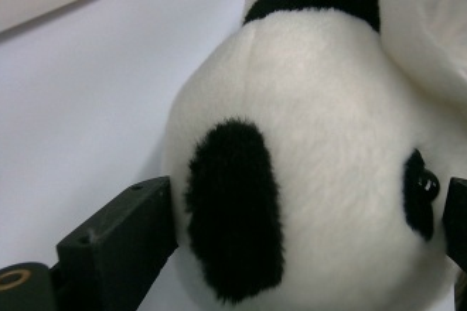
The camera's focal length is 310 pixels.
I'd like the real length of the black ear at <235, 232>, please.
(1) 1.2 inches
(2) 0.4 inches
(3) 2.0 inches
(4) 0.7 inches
(3) 2.0 inches
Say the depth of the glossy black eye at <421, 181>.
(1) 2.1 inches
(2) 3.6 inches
(2) 3.6 inches
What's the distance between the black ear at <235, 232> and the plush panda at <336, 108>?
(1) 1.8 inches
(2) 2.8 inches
(1) 1.8 inches
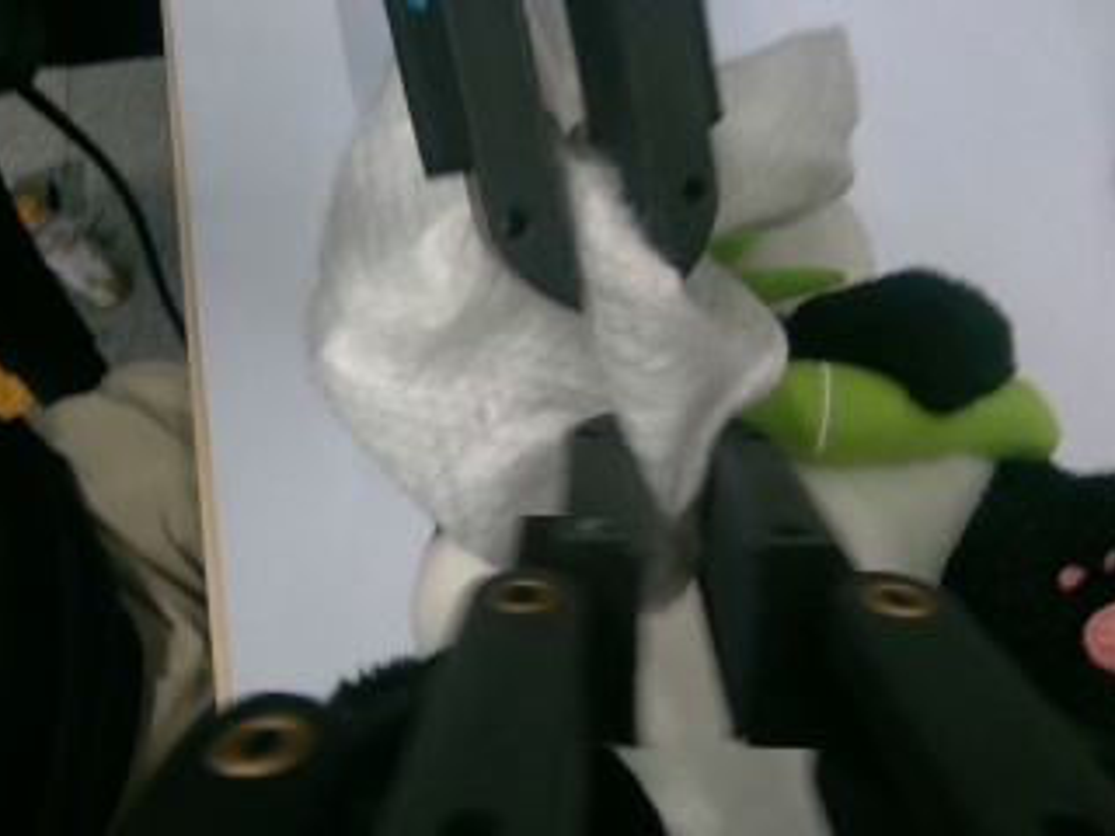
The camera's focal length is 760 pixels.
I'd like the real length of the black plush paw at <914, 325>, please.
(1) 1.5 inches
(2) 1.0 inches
(1) 1.5 inches
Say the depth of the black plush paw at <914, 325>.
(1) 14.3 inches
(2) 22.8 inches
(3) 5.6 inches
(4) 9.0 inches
(3) 5.6 inches
